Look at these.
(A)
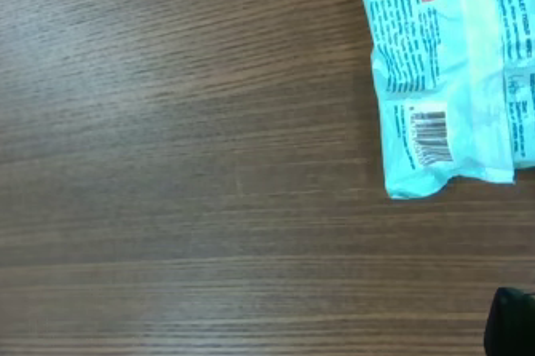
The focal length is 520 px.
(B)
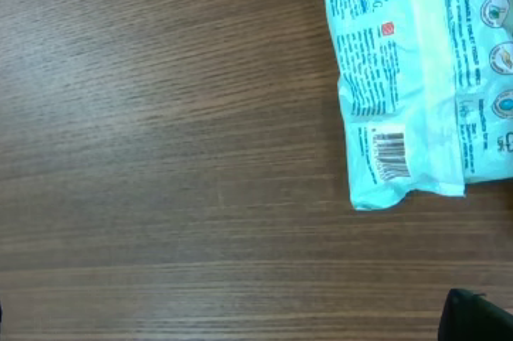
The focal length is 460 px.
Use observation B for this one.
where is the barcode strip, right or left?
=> right
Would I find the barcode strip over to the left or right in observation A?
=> right
